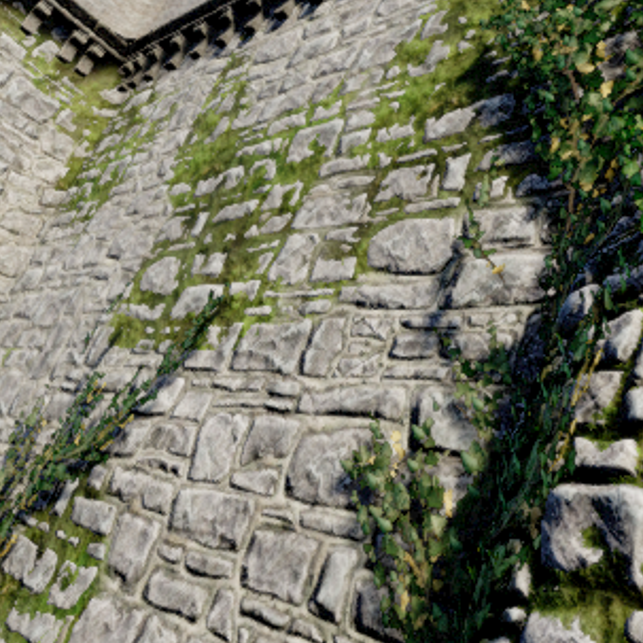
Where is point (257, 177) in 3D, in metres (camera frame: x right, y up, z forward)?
(-0.95, 2.29, 10.53)

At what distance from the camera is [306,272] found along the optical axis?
333 inches

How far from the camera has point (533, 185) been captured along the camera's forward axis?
21.3ft

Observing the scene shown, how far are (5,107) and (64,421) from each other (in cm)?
938

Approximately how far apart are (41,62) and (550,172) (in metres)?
15.0

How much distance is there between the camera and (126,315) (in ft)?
36.7

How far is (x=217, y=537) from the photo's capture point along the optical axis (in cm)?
734

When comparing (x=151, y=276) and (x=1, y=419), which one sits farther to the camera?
(x=1, y=419)

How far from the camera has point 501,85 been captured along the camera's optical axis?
7.55m

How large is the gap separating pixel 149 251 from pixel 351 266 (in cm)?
507

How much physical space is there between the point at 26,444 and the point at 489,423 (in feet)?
25.6

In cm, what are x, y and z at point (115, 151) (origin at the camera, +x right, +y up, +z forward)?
(-458, 395, 1571)

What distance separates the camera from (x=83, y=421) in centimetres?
1042

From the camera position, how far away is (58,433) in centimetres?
1074

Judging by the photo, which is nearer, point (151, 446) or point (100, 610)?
point (100, 610)

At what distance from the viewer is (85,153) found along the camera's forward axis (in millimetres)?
17026

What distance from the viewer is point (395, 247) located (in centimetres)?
752

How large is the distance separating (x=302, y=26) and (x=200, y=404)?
7562 millimetres

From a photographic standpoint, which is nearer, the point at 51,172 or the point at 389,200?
the point at 389,200

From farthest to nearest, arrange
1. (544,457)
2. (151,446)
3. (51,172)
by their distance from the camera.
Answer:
(51,172) → (151,446) → (544,457)

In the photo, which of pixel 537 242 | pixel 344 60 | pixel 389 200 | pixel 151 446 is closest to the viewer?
pixel 537 242

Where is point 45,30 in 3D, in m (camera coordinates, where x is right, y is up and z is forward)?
(-6.78, 7.33, 17.03)

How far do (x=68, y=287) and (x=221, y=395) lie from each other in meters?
6.24
